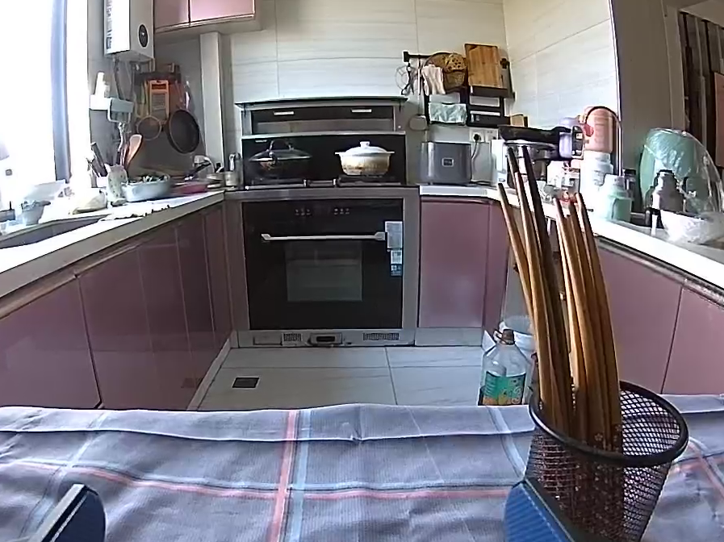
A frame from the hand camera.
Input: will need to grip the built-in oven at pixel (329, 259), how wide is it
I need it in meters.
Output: 0.8
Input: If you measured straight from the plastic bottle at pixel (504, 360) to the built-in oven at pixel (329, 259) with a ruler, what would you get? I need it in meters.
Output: 1.0
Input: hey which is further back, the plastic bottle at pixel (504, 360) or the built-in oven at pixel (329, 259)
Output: built-in oven
